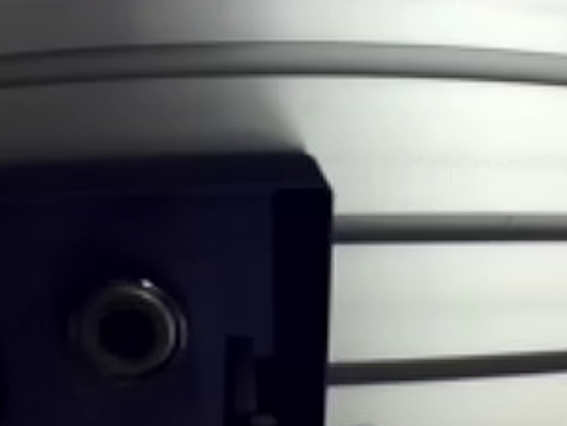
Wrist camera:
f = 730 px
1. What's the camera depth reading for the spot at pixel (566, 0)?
19.6 cm
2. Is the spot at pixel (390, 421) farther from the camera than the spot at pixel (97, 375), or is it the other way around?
The spot at pixel (390, 421)
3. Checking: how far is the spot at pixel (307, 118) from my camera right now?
20.1 cm
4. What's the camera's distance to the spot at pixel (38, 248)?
19.9 cm
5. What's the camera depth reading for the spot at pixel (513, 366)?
24.1 cm
